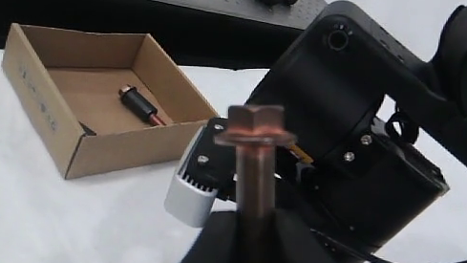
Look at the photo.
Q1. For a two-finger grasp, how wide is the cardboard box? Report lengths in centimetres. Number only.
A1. 17.7

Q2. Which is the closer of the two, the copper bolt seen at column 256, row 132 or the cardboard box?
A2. copper bolt

